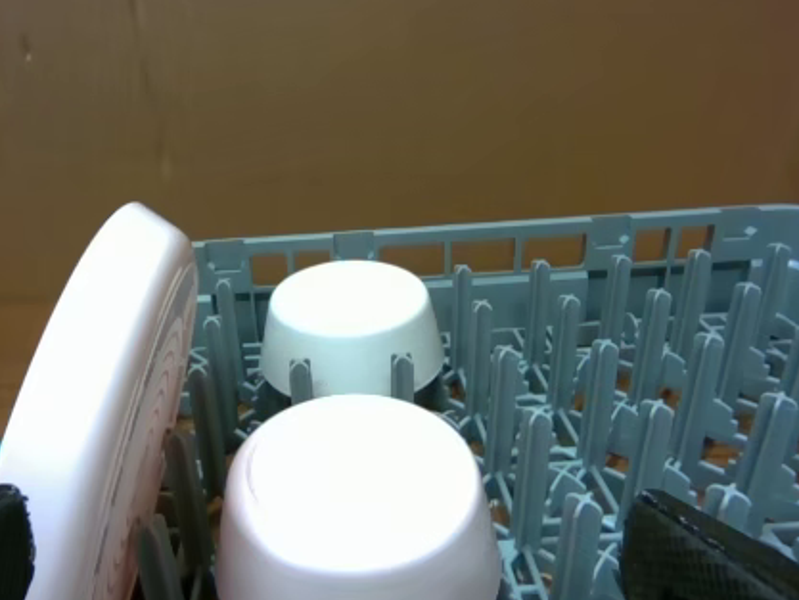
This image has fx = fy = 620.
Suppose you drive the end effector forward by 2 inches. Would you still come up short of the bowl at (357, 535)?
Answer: Yes
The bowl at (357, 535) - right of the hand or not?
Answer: Yes
